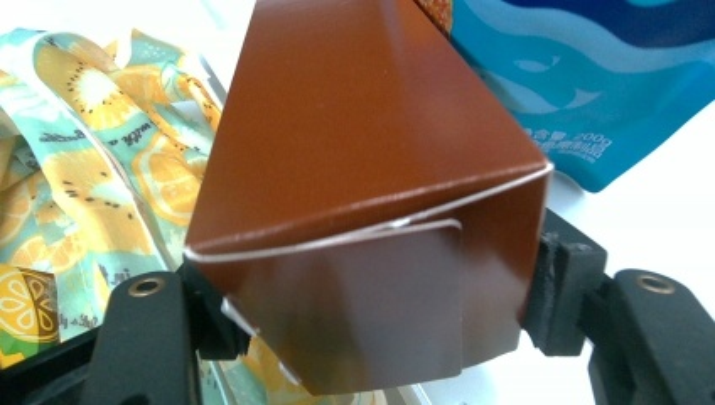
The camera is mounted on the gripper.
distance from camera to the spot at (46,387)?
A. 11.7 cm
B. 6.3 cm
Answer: B
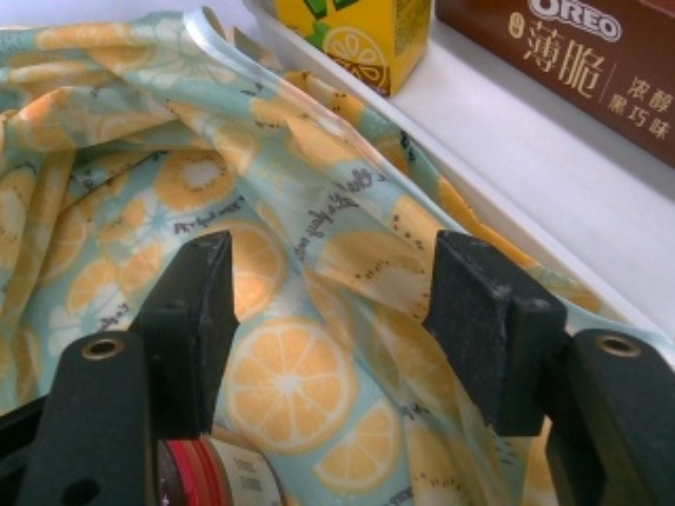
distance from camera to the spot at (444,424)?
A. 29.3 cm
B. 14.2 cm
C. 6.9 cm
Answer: B
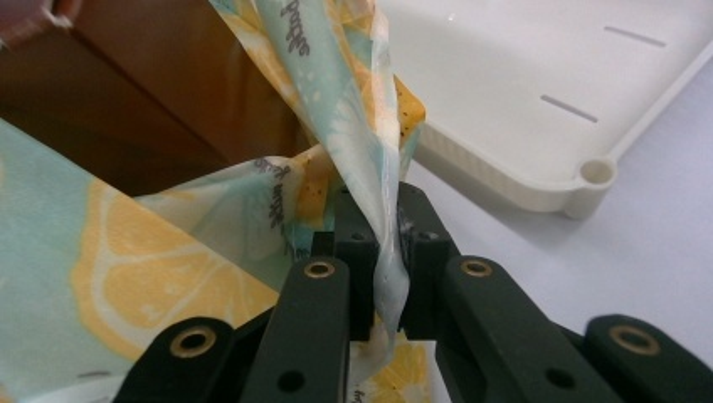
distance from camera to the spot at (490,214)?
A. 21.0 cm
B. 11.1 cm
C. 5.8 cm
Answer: A
